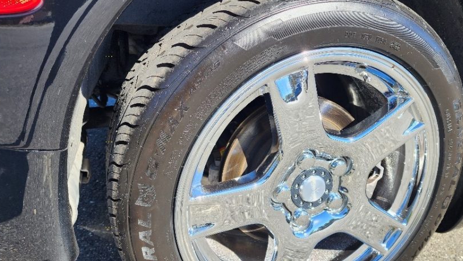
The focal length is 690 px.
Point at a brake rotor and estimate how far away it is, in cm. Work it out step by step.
Pixel: (261, 146)
Edge pixels: (220, 180), (333, 101)
Apparent size = sqrt((333 - 220)**2 + (180 - 101)**2) = 138 px
Real size ~ 24.6 cm
Depth = focal length * real size / apparent size = 690 * 24.6 / 138 = 123.0 cm
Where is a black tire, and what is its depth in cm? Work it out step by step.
Pixel: (207, 83)
Edge pixels: (119, 248), (395, 0)
Apparent size = sqrt((395 - 119)**2 + (248 - 0)**2) = 371 px
Real size ~ 56.9 cm
Depth = focal length * real size / apparent size = 690 * 56.9 / 371 = 105.8 cm
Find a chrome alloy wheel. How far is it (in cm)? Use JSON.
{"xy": [310, 186], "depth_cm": 115.7}
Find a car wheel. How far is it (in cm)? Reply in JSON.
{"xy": [284, 157], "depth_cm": 111.3}
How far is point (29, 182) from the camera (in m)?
1.016
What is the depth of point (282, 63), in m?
1.054
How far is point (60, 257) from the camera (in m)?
1.083
